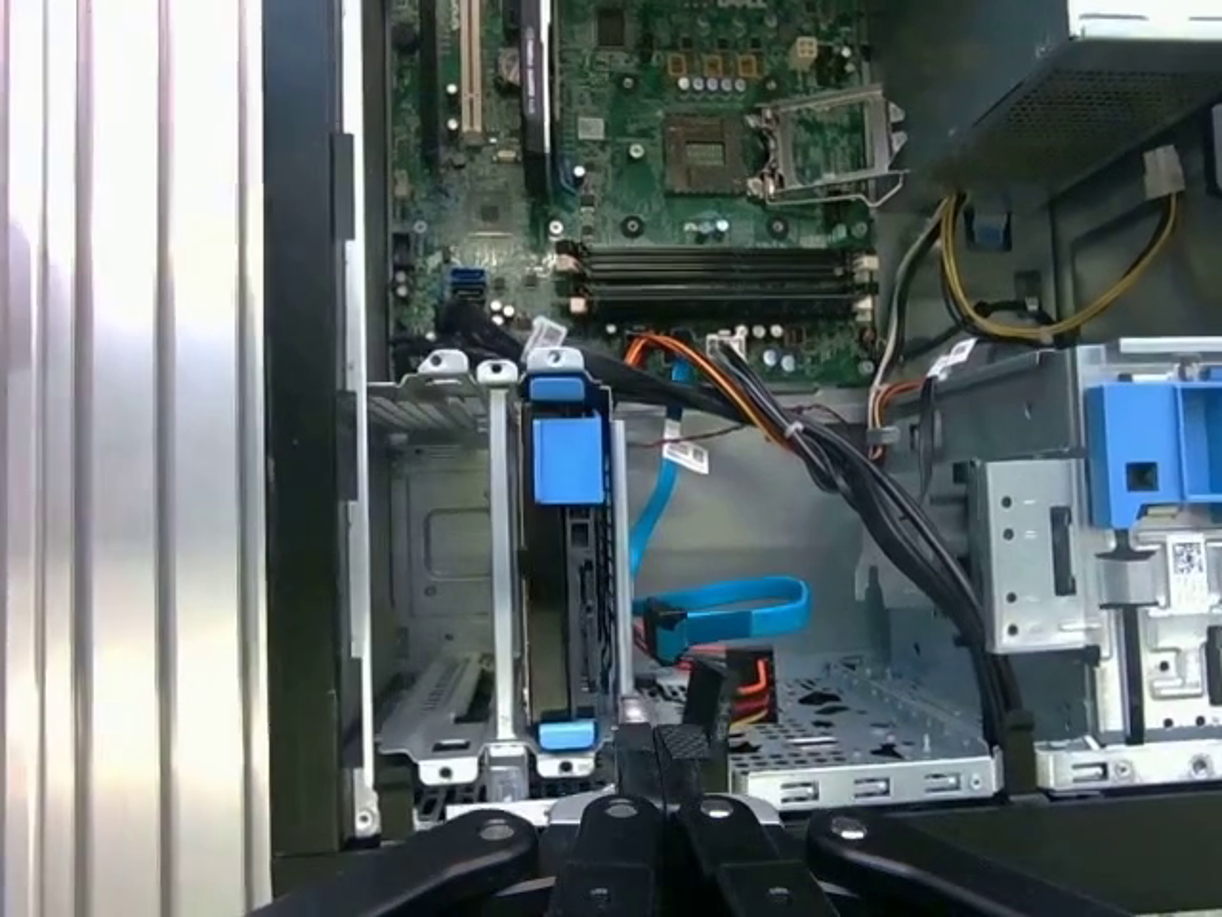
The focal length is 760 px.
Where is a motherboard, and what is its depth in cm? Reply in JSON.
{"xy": [617, 167], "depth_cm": 38.3}
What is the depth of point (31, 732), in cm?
36.3
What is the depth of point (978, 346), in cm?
31.3
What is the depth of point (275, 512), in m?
0.209
